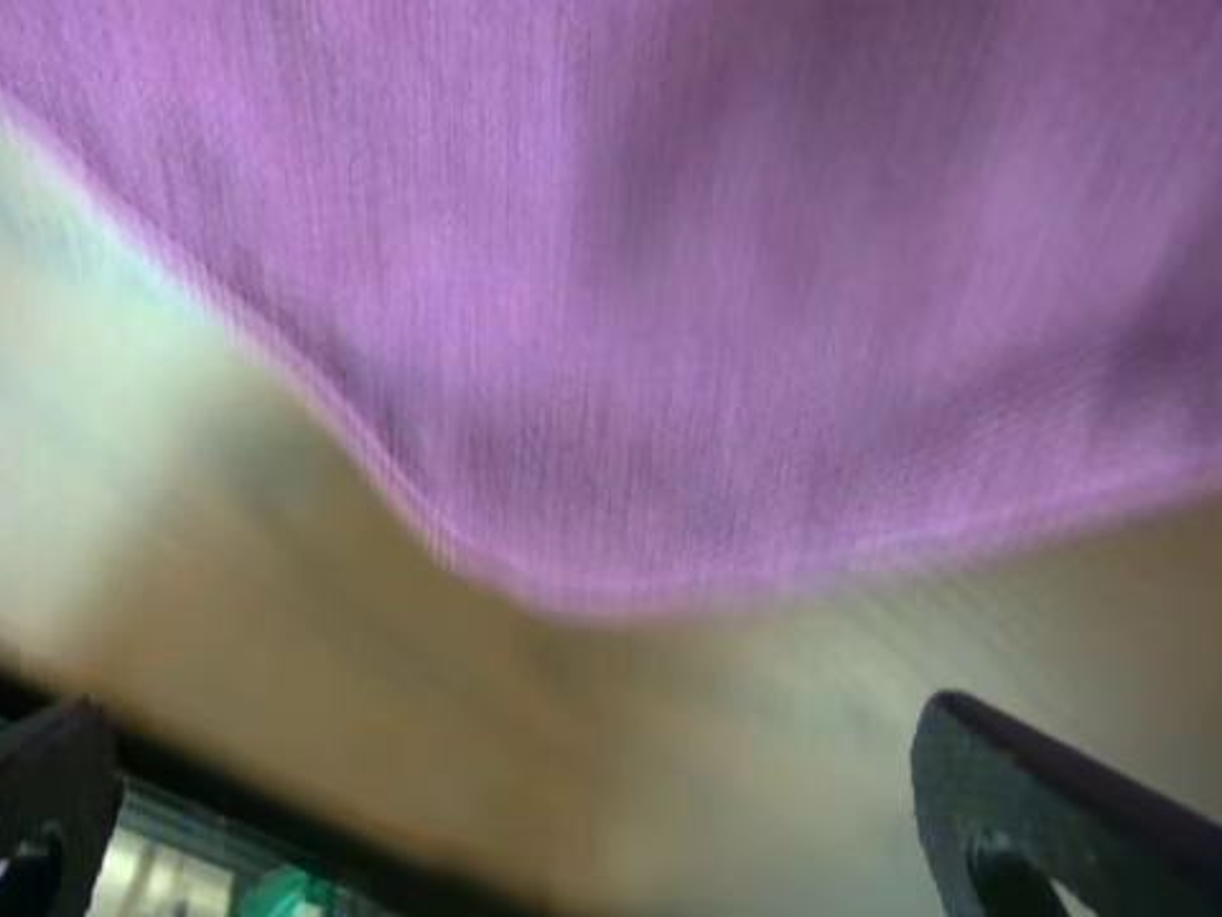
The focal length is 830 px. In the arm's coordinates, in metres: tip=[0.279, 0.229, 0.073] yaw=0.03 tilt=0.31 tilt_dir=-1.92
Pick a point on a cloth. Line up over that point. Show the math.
Cloth: pixel (767, 296)
Spot straight below the gripper: (555, 345)
Gap right in the picture ≈ 0.036 m
Gap up in the picture ≈ 0.014 m
Picture right, in the arm's axes = (cos(yaw), sin(yaw)) = (cos(0.03), sin(0.03)) = (1.000, 0.030)
Picture up, in the arm's axes = (-sin(yaw), cos(yaw)) = (-0.030, 1.000)
Move = gap right × picture right + gap up × picture up = 0.036 × (1.000, 0.030) + 0.014 × (-0.030, 1.000) = (0.036, 0.015) m
New position = tip + move = (0.279, 0.229) + (0.036, 0.015) = (0.315, 0.244) m
Distance to move = √(0.036² + 0.015²) = 0.039 m
Lined up to begin with (within 0.02 m)? 0.039 ≥ 0.02, so no
